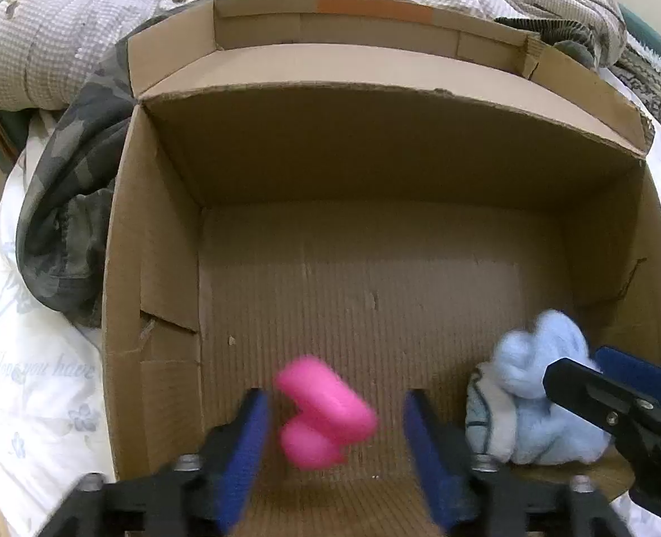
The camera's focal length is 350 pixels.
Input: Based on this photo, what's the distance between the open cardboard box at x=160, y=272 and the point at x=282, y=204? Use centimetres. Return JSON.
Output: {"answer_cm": 9.9}
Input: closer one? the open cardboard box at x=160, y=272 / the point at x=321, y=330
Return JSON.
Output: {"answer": "open cardboard box at x=160, y=272"}
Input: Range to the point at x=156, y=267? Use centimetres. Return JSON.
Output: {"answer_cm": 13.5}
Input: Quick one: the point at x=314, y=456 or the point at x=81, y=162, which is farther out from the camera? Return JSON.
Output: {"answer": "point at x=81, y=162"}
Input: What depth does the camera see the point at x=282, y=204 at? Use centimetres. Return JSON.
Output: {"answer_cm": 21.8}
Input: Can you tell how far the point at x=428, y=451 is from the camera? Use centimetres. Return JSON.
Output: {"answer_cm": 8.2}
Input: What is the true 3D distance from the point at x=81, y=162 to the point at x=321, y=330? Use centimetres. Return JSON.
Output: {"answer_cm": 20.1}
